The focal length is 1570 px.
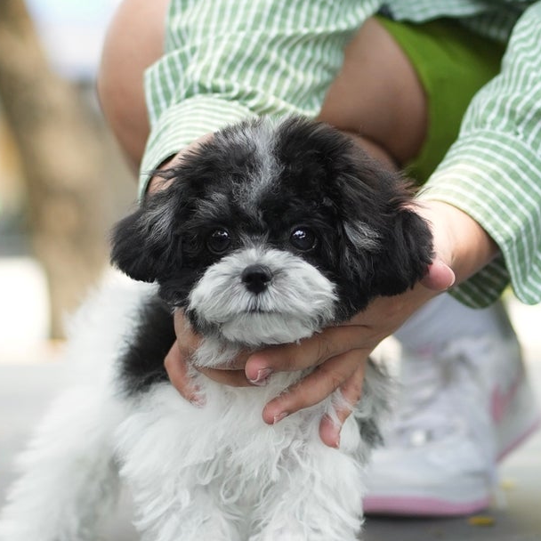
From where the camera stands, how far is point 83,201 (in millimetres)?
8606

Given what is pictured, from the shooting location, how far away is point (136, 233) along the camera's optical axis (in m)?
2.36

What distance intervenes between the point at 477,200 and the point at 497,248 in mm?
130

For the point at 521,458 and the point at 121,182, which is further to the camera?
the point at 121,182

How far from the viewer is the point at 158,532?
2.59m

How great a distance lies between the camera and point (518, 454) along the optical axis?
13.9 feet

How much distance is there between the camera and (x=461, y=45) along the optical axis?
318 centimetres

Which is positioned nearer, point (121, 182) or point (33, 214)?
point (33, 214)

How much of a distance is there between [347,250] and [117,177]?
25.2 meters

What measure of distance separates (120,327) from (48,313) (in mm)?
6291

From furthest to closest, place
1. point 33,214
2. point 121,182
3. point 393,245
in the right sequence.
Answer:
point 121,182, point 33,214, point 393,245

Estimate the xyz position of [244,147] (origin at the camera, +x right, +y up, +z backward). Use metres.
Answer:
(-0.04, 0.19, -2.35)

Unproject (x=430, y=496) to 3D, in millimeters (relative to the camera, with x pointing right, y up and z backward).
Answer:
(321, -452, -3167)

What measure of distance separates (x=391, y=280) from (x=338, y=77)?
730 millimetres

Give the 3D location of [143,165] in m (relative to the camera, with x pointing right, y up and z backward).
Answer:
(-0.21, 0.18, -2.63)

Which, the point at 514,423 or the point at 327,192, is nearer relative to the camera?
the point at 327,192

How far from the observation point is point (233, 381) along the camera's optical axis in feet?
8.03

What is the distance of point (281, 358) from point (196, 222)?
0.79 feet

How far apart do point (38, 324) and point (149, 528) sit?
9.23 m

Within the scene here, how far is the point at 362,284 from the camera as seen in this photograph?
231 centimetres

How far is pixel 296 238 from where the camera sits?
232cm

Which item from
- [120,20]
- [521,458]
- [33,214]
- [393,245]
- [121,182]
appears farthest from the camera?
[121,182]

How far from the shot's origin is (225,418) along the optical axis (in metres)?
2.49
